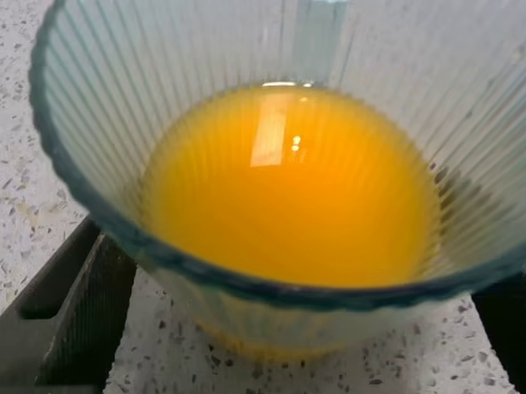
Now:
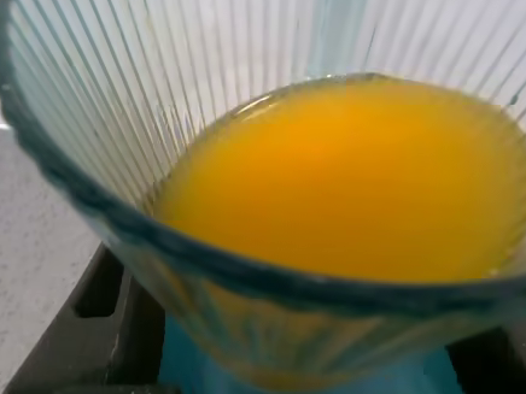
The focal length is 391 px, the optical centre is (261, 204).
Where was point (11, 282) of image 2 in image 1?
out of view
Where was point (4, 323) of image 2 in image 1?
out of view
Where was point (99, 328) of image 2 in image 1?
on the gripper
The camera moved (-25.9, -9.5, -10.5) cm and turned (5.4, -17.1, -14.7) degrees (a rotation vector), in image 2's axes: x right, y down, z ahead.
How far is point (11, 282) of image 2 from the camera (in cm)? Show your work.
Same point in image 1: out of view, so can't triangulate
Estimated depth ≈ 36.2 cm
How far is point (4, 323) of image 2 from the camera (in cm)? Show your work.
Same point in image 1: out of view, so can't triangulate
Estimated depth ≈ 33.8 cm
